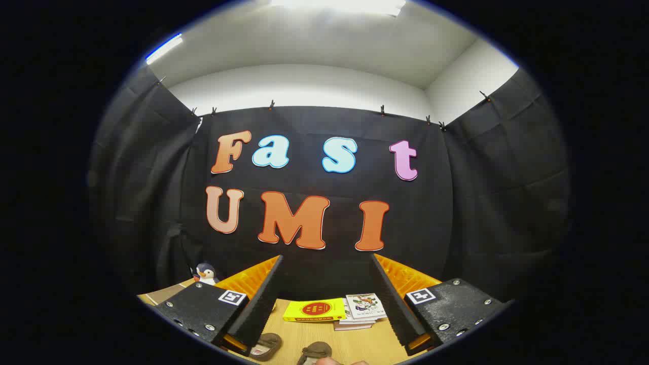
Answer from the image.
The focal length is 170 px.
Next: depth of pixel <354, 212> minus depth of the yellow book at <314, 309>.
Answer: Depth difference is 39.7 cm.
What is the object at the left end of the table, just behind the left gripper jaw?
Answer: It is a toy penguin.
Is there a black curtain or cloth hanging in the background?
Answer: Yes, there is.
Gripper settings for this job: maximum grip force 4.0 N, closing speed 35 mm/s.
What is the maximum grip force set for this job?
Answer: 4.0 N
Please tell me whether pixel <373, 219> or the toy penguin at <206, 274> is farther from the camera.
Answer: Pixel <373, 219>, I'd say.
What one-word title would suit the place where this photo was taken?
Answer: Workspace
